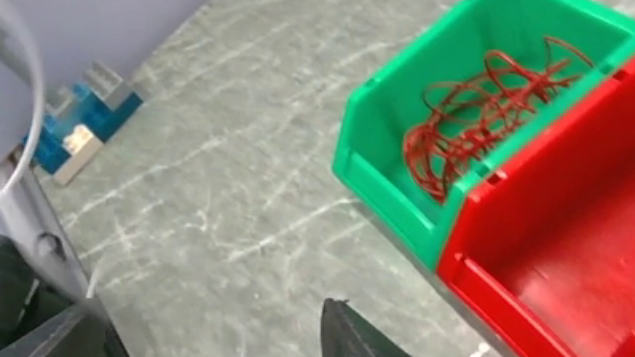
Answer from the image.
gripper has to go right for the glossy red bin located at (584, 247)? (yes/no)
=> yes
Moving forward 2.7 in along where it's aimed, does the hand stay short of the glossy red bin? (yes/no)
=> yes
